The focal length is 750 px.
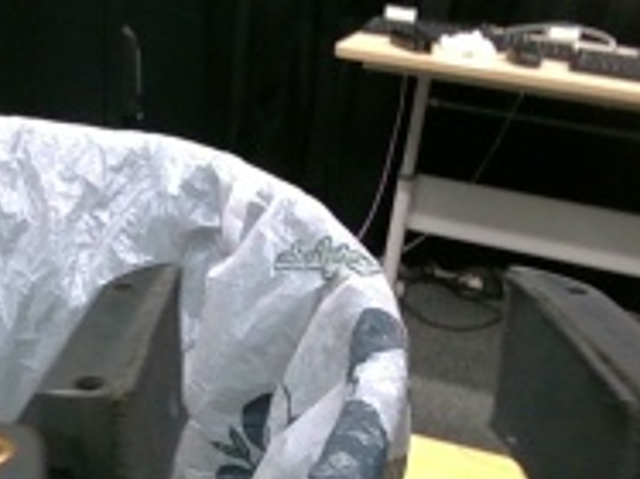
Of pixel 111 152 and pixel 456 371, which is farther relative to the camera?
pixel 456 371

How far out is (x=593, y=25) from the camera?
1.80 metres

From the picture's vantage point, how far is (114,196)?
0.24 meters

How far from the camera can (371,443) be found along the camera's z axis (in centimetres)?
11.9

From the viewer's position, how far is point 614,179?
1.81m

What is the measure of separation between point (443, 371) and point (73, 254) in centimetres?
156.6

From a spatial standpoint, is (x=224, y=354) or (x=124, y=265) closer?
(x=224, y=354)

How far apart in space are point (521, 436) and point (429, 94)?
1.73m

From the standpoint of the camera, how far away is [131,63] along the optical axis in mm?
1517

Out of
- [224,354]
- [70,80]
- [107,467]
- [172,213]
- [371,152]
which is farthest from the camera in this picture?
[371,152]

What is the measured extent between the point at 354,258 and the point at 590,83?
1264mm

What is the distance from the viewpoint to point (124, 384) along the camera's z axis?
0.07 m

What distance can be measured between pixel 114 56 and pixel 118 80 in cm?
4.8

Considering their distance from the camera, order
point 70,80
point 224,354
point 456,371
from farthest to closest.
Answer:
point 456,371
point 70,80
point 224,354

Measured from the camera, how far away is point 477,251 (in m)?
2.12

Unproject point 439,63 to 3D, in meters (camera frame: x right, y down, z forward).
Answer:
(0.214, -0.318, 1.376)

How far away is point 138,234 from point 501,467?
38.3 centimetres

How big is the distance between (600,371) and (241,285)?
0.14 metres

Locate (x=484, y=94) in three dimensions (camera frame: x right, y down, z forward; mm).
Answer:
(393, -350, 1840)

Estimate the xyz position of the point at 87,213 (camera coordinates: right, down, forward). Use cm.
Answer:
(-7.8, -0.8, 24.5)

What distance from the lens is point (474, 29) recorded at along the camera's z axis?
1505 mm

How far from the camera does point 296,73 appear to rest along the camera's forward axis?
2.10 m

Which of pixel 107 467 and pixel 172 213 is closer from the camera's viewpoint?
pixel 107 467
